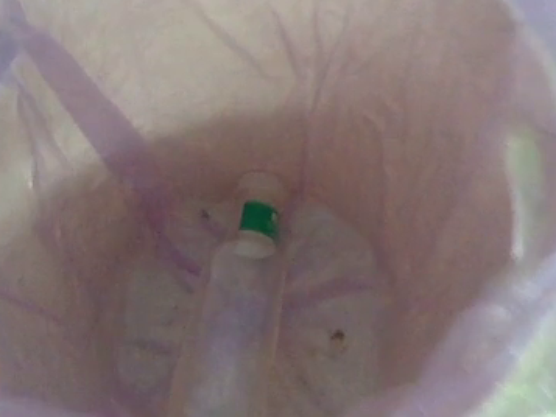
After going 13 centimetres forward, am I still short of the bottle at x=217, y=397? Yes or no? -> Yes
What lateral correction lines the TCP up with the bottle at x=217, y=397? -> Left by 5.4 centimetres
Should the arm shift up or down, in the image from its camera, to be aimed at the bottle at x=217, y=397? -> Down
